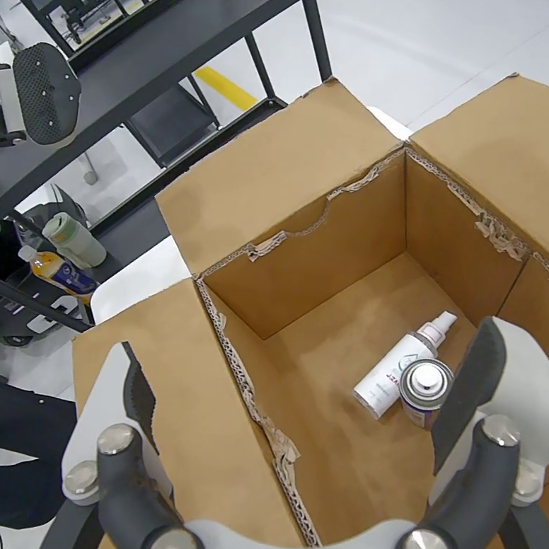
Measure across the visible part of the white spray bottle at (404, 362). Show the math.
Real size ≈ 13.4 cm
Endpoints: (364, 405), (451, 313)
Size in the image = √((451 - 364)² + (405 - 313)²) = 127 px
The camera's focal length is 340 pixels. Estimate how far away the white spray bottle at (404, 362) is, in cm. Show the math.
Depth = focal length · real size / size in the image = 340 · 13.4 / 127 = 35.9 cm
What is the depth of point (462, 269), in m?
0.34
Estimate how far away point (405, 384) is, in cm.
27.5
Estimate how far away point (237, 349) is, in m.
0.29
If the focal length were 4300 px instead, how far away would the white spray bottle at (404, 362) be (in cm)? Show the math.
Depth = focal length · real size / size in the image = 4300 · 13.4 / 127 = 453.7 cm
